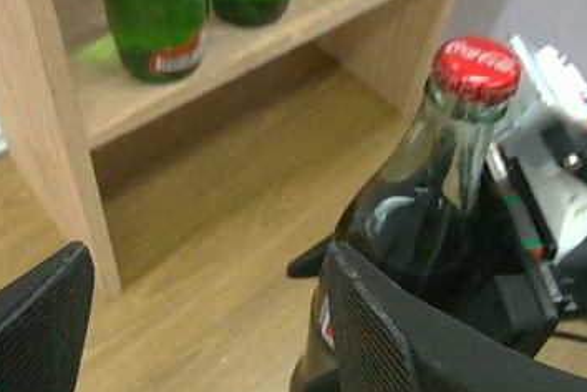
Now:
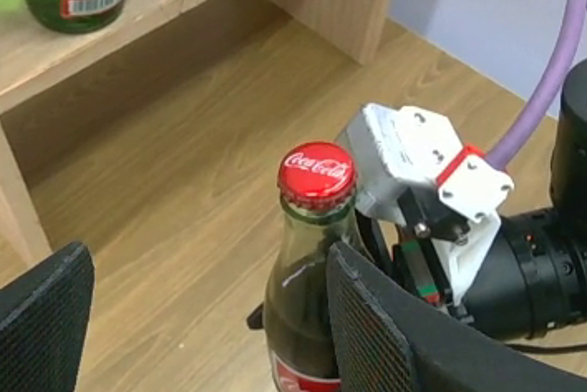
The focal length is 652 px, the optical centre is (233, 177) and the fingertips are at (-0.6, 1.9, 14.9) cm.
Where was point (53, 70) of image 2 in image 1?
[139, 114]
